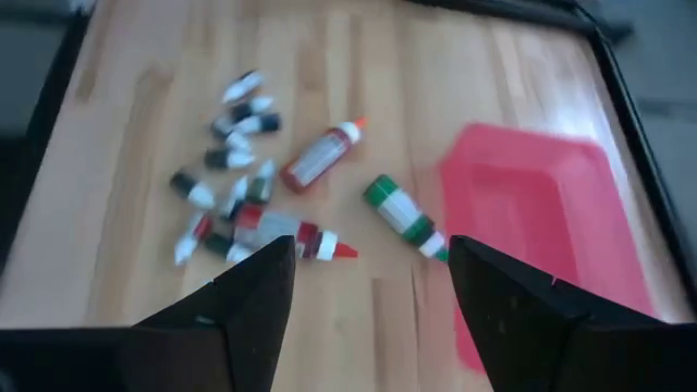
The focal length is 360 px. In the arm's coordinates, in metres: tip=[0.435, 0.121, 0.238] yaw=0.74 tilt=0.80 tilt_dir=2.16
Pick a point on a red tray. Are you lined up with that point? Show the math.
Red tray: pixel (530, 195)
Going straight down, the gripper lands at: (316, 324)
Offset right in the image ≈ 0.263 m
Offset up in the image ≈ 0.159 m
Image right, in the arm's axes = (cos(yaw), sin(yaw)) = (cos(0.74), sin(0.74)) = (0.738, 0.674)
Image up, in the arm's axes = (-sin(yaw), cos(yaw)) = (-0.674, 0.738)
Move = offset right · image right + offset up · image up = 0.263 · (0.738, 0.674) + 0.159 · (-0.674, 0.738) = (0.087, 0.295) m
New position = tip + move = (0.435, 0.121) + (0.087, 0.295) = (0.522, 0.416) m
Distance to move = √(0.087² + 0.295²) = 0.308 m
Lined up (within 0.02 m)? 0.308 ≥ 0.02, so no
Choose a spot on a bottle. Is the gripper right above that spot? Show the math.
Bottle: pixel (306, 168)
Going straight down, the gripper lands at: (316, 324)
Offset right in the image ≈ -0.019 m
Offset up in the image ≈ 0.144 m
Image right, in the arm's axes = (cos(yaw), sin(yaw)) = (cos(0.74), sin(0.74)) = (0.738, 0.674)
Image up, in the arm's axes = (-sin(yaw), cos(yaw)) = (-0.674, 0.738)
Move = offset right · image right + offset up · image up = -0.019 · (0.738, 0.674) + 0.144 · (-0.674, 0.738) = (-0.111, 0.093) m
New position = tip + move = (0.435, 0.121) + (-0.111, 0.093) = (0.324, 0.214) m
Distance to move = √((-0.111)² + 0.093²) = 0.145 m
Lined up (within 0.02 m)? 0.145 ≥ 0.02, so no
